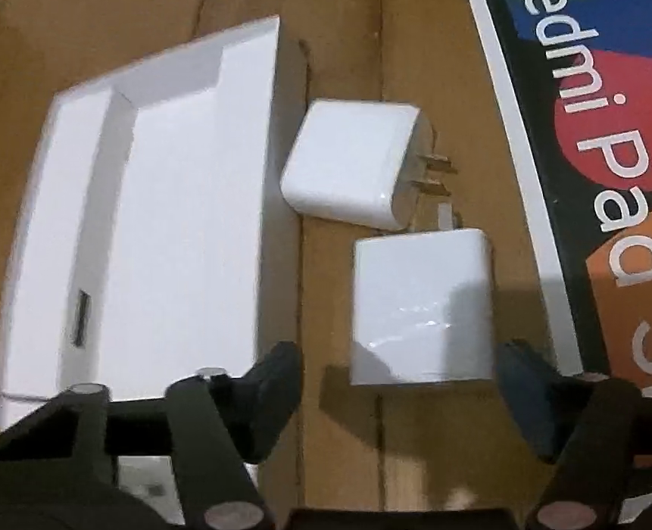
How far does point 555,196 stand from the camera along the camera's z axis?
18.6 centimetres

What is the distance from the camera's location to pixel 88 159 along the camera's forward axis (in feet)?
0.99

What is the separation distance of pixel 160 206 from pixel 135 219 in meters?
0.02

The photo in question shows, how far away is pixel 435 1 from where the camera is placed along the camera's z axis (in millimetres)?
313

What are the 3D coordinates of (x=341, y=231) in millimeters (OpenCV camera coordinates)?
(7, -16, 269)

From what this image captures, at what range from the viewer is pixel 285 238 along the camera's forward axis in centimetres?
26.3

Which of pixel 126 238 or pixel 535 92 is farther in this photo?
pixel 126 238

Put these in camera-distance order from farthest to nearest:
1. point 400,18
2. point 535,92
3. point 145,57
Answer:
1. point 145,57
2. point 400,18
3. point 535,92

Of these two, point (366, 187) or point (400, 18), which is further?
point (400, 18)

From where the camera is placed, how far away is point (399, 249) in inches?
8.88

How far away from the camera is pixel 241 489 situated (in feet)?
0.22

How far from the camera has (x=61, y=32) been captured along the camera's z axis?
0.45 meters

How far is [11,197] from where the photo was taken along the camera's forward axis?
38.7 cm

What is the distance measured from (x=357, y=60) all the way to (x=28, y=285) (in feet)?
0.74

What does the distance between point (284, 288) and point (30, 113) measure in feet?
1.02

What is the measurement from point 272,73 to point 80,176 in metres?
0.12

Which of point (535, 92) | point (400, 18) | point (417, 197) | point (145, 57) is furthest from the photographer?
point (145, 57)

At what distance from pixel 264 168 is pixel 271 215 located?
0.071 feet

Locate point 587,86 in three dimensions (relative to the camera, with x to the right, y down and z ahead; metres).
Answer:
(0.099, -0.068, 0.196)

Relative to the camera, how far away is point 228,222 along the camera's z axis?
254 millimetres

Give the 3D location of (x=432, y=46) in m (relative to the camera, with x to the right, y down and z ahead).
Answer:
(0.058, -0.122, 0.301)

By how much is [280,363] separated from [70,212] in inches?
8.56

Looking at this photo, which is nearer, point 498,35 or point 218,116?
point 498,35
